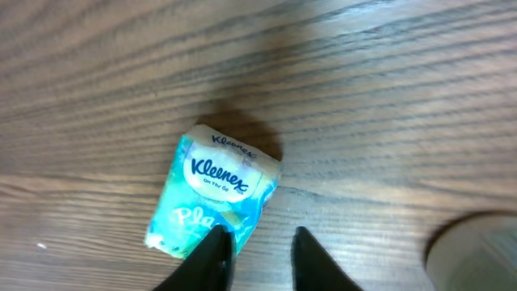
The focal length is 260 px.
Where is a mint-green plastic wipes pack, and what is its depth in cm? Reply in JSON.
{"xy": [223, 177], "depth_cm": 11.6}
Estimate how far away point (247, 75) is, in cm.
13.4
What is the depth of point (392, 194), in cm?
14.5
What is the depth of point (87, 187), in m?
0.175
